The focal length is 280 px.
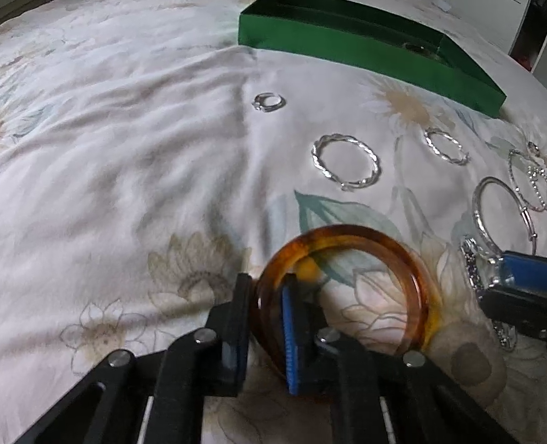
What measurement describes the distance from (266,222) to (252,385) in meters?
0.070

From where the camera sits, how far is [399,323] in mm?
106

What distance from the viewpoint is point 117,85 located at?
17.5 centimetres

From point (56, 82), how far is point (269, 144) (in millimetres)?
220

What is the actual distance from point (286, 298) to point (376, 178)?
0.287 feet

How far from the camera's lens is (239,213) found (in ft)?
0.417

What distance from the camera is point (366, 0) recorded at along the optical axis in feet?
1.744

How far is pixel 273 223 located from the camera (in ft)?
0.416

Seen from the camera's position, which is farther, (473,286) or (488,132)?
(488,132)

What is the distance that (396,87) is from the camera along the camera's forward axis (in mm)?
212

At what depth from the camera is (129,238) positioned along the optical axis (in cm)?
11.4

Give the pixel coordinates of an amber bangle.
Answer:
(417, 264)

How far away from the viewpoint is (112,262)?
107 mm

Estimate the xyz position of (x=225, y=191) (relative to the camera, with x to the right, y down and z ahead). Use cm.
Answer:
(-2.3, -1.4, 13.3)

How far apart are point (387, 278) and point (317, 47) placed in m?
0.213

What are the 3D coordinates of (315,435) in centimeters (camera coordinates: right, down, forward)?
(1.6, 8.0, 8.2)

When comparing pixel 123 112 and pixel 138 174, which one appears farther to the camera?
pixel 123 112
